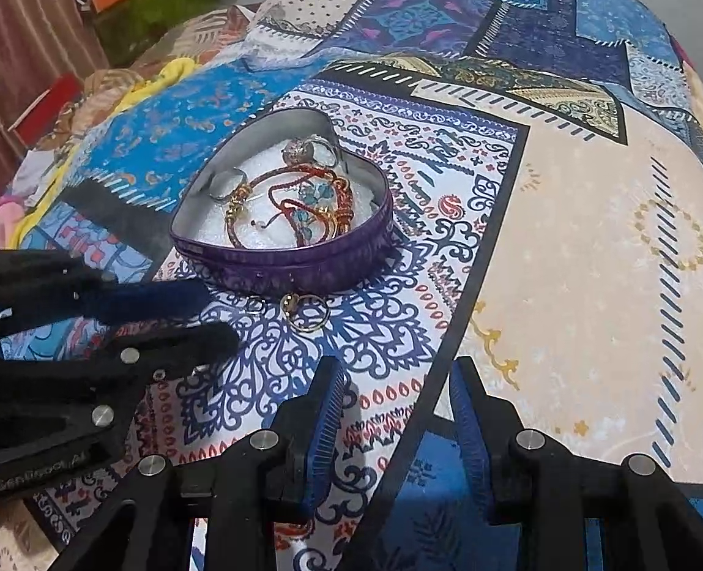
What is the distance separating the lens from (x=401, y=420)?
128 millimetres

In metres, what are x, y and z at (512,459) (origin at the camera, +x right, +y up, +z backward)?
(0.034, -0.038, -0.070)

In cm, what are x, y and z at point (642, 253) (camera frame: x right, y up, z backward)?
(15.5, 1.7, -15.8)

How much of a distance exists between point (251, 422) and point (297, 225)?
0.09 meters

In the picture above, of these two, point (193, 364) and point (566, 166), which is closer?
point (193, 364)

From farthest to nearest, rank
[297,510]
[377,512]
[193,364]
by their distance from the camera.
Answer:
[193,364] → [377,512] → [297,510]

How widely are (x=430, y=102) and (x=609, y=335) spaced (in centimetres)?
18.7

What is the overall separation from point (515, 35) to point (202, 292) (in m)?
0.52

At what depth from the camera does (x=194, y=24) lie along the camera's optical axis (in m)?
0.90

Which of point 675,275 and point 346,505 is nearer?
point 346,505

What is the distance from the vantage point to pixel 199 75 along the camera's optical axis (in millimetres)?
367

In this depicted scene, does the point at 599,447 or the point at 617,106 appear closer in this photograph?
the point at 599,447

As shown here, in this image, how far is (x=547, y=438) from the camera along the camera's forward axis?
0.07 m

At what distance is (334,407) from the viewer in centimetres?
10.4

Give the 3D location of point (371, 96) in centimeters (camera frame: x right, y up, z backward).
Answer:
(1.2, 13.2, -24.2)

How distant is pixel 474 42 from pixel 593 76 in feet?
0.52

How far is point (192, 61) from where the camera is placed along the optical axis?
0.58 m

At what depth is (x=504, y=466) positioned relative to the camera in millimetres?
69

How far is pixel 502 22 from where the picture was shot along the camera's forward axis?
42.2 cm

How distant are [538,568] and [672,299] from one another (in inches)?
6.73

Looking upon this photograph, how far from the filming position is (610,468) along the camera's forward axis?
0.206ft

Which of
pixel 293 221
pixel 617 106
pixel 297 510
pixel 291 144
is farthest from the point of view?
pixel 617 106

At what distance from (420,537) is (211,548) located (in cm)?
7.5
